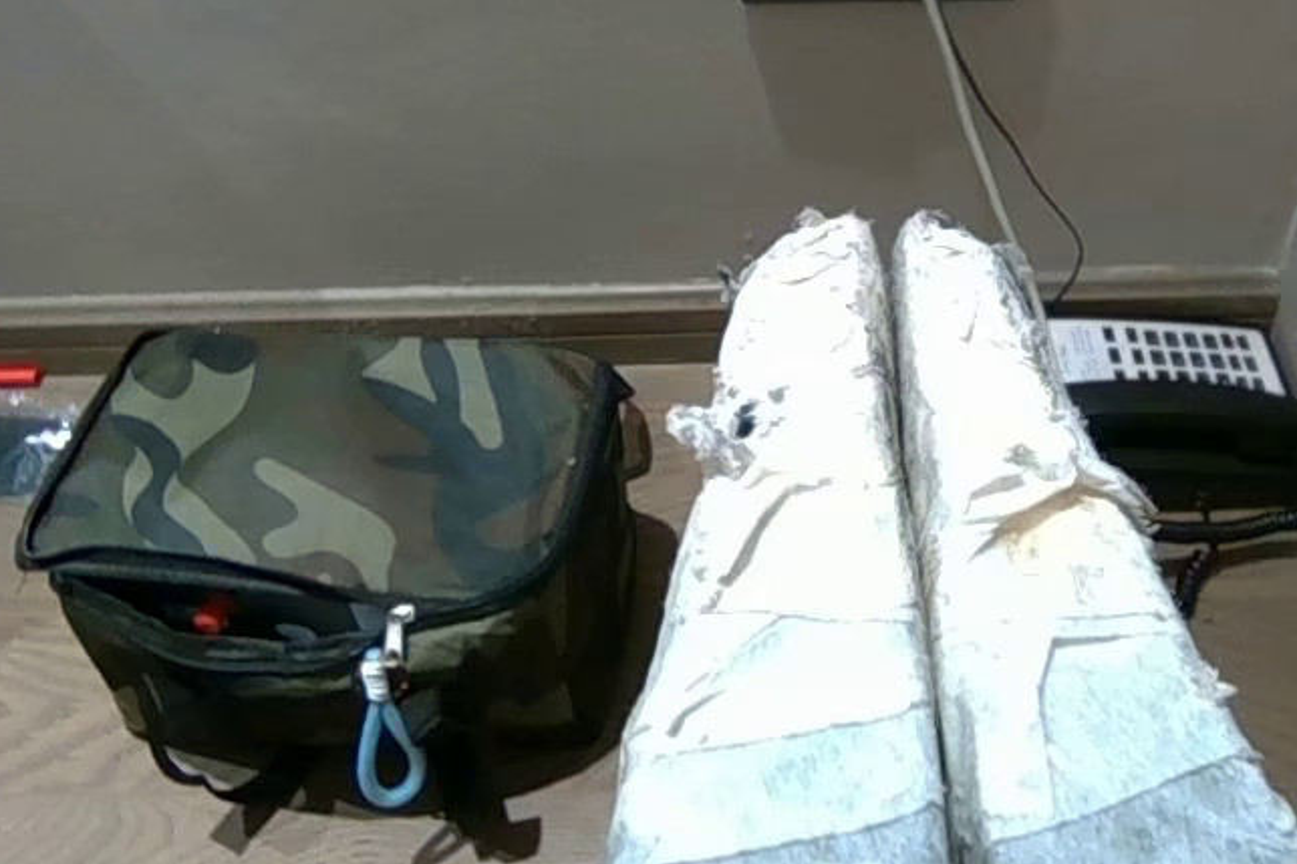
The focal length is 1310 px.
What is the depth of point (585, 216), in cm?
96.5
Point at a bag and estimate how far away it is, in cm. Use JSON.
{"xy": [331, 512], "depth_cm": 73.6}
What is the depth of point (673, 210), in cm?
95.9
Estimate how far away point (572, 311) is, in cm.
101.6
